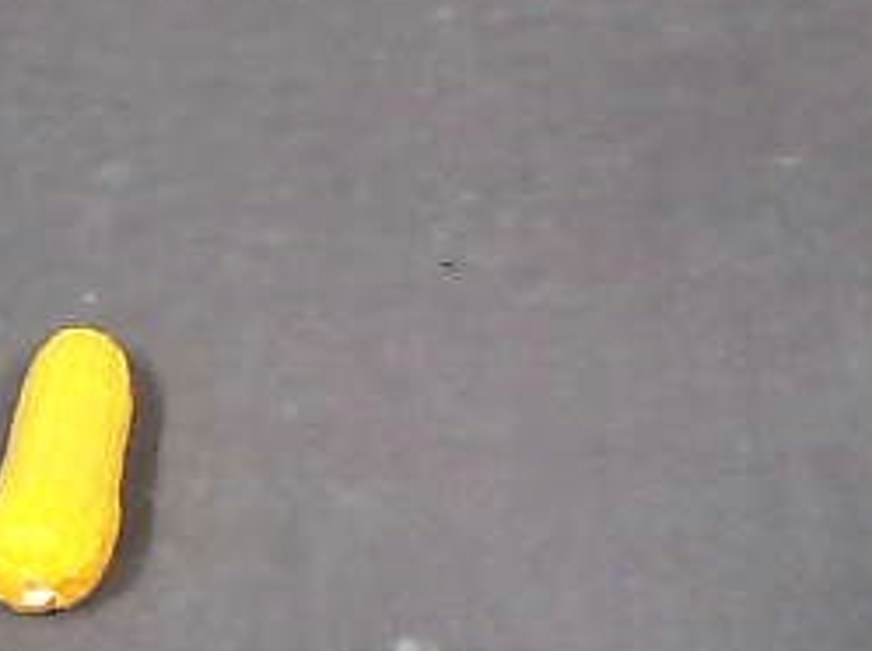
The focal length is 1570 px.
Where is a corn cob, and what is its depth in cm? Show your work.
Location: (57, 470)
Endpoints: (2, 458), (128, 486)
Size in the image = sqrt((128 - 2)^2 + (486 - 458)^2) = 129 px
True size ≈ 4.4 cm
Depth = focal length * true size / size in the image = 1570 * 4.4 / 129 = 53.6 cm
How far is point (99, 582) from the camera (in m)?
0.55
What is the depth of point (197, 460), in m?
0.59
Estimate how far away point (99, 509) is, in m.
0.53
